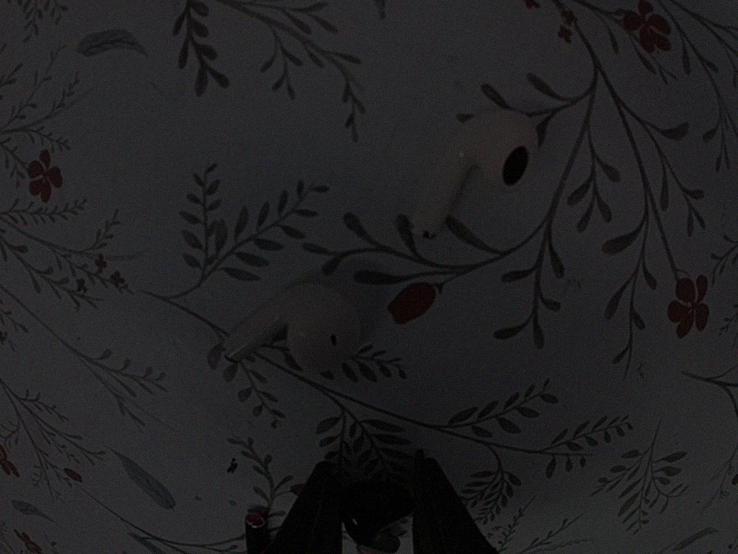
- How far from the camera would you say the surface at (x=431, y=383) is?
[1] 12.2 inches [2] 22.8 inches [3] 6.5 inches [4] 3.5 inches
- [4]
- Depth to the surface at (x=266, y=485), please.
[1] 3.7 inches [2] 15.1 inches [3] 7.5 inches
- [1]
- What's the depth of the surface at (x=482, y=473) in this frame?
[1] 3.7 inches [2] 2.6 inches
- [1]
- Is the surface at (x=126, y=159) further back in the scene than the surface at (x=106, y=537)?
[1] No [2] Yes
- [1]
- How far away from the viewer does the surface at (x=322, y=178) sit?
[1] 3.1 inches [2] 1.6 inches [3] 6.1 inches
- [1]
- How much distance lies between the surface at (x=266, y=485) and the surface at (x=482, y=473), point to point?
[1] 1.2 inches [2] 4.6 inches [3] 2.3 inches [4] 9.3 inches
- [3]
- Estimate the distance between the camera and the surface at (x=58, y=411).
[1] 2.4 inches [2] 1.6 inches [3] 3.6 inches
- [3]
